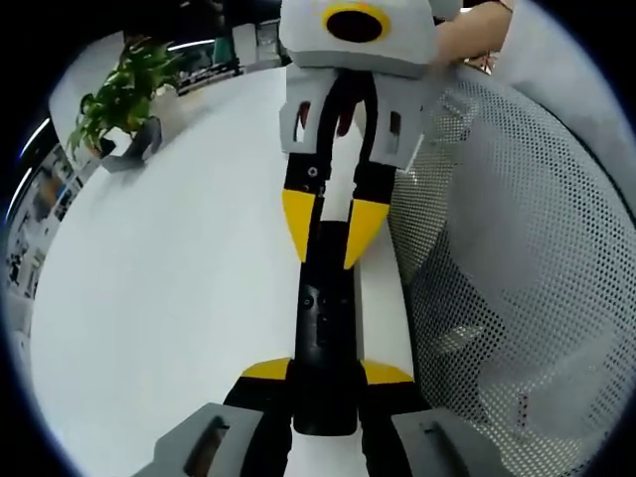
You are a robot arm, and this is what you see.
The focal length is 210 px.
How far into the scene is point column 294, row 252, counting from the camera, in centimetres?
About 16.9 cm.

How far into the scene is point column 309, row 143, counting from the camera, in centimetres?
About 9.9 cm.

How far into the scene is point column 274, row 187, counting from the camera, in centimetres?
About 21.2 cm.

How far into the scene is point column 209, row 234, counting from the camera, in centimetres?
About 18.1 cm.

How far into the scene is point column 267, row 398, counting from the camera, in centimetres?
About 6.4 cm.

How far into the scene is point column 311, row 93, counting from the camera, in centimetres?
About 8.7 cm.

